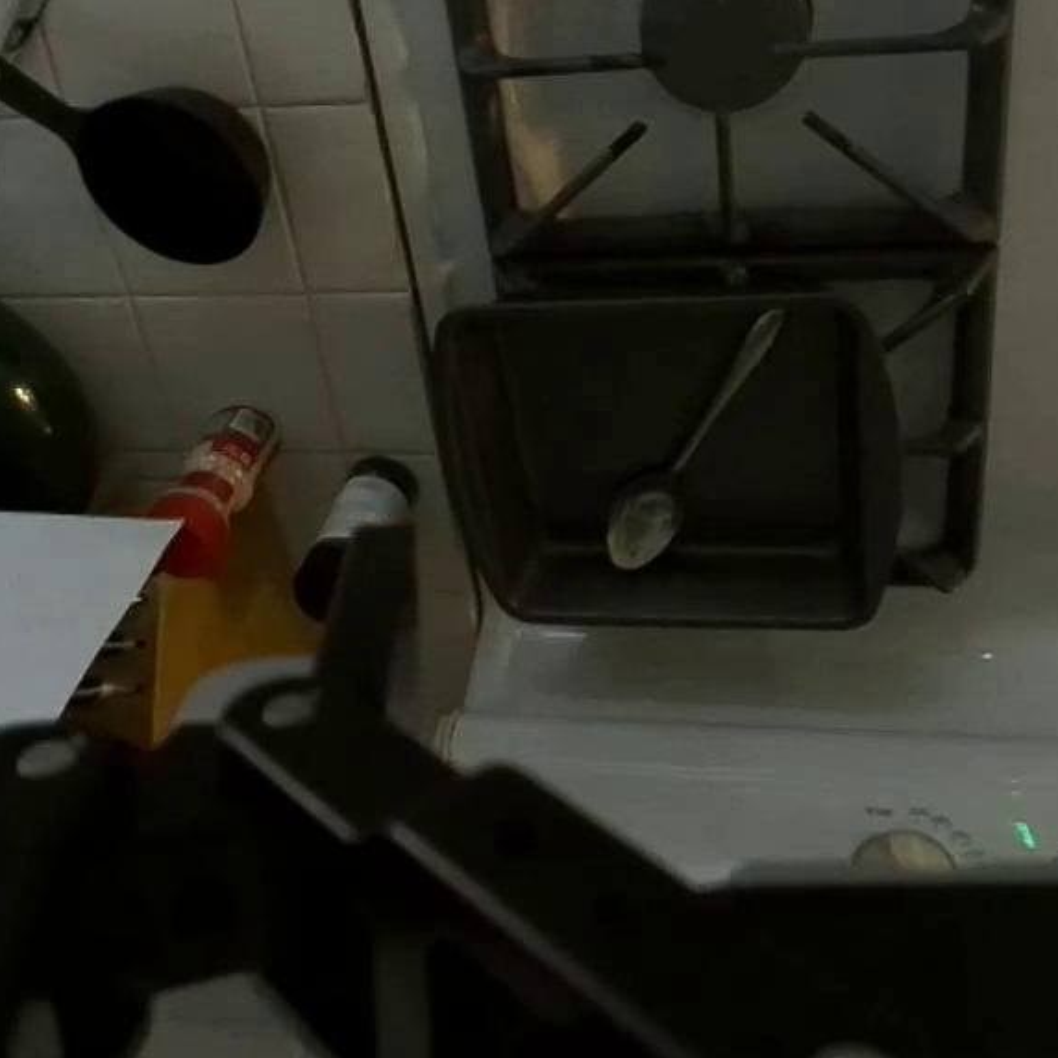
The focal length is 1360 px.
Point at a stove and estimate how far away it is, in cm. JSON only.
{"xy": [733, 13], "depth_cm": 64.3}
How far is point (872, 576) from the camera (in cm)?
76.9
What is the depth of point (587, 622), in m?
0.811
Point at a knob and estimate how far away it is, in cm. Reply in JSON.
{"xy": [905, 846], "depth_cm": 72.6}
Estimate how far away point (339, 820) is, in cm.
9.9
